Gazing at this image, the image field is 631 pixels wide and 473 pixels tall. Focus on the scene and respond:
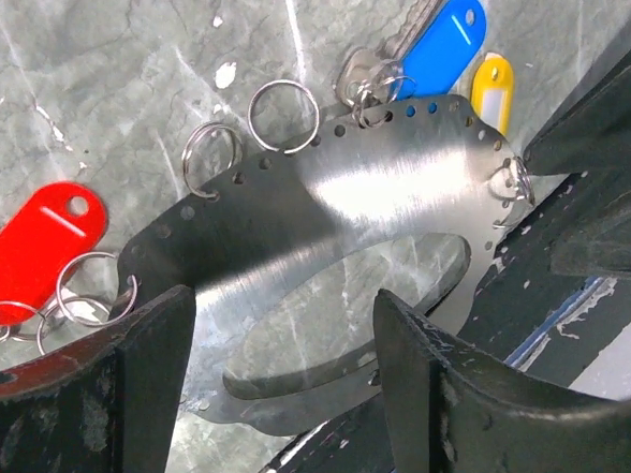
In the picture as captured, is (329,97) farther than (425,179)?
No

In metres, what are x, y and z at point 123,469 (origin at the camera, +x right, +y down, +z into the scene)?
(-0.037, 0.045, 0.088)

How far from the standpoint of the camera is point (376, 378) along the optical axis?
0.682 ft

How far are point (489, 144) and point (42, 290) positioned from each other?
0.171 meters

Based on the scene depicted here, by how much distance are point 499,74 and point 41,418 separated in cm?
18.6

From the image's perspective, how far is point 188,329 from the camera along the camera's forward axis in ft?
0.452

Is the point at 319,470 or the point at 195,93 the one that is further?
the point at 319,470

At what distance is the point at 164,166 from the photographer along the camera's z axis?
14.4 cm

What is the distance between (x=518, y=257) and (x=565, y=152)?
0.054 metres

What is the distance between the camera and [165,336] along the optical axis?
0.115 metres

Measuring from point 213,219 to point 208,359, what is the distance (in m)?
0.053

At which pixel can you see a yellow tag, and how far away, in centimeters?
[492, 88], 18.4 centimeters

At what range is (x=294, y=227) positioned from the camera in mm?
165

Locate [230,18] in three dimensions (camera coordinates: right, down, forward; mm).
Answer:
(-26, -65, 138)

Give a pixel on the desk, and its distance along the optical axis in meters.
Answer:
(9, 77), 0.120 meters

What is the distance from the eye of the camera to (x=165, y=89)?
137 millimetres

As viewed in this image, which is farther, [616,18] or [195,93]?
[616,18]

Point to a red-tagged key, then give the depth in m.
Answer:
[30, 254], 0.133 m

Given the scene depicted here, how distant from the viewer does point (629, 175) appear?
0.234 metres

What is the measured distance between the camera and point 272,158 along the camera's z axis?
0.154m

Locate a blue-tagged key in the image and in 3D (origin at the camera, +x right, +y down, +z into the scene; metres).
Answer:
(443, 45), at (0.046, -0.069, 0.168)
